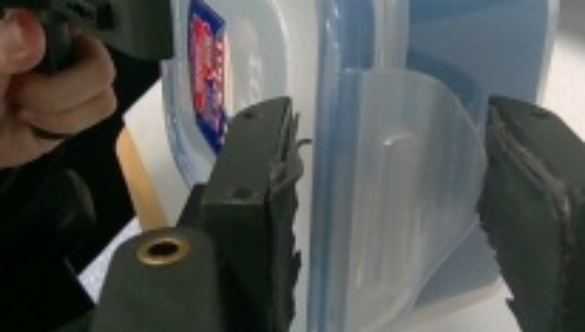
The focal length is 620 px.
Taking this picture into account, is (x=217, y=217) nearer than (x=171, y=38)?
Yes

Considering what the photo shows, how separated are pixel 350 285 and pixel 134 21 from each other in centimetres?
11.8

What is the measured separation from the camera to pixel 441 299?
0.128 meters

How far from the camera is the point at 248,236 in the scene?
73mm

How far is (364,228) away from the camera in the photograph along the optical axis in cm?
9.3

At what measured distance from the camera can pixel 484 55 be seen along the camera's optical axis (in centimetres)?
9.8

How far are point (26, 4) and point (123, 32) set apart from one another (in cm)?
3.9

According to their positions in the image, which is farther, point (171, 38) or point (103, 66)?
point (103, 66)

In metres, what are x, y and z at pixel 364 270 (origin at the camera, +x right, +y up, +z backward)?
(0.011, -0.016, -0.097)

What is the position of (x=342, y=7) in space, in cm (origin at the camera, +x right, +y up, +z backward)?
(0.7, 2.2, -8.3)

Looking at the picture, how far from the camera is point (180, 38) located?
0.187 metres

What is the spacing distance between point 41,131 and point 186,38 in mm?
152

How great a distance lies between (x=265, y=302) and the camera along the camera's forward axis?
7.6 cm

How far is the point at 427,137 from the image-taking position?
92mm

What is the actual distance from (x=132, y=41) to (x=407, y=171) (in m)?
0.121

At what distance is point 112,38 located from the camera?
0.196m

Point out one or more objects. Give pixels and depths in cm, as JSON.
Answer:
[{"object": "container", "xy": [447, 1], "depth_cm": 9.1}]
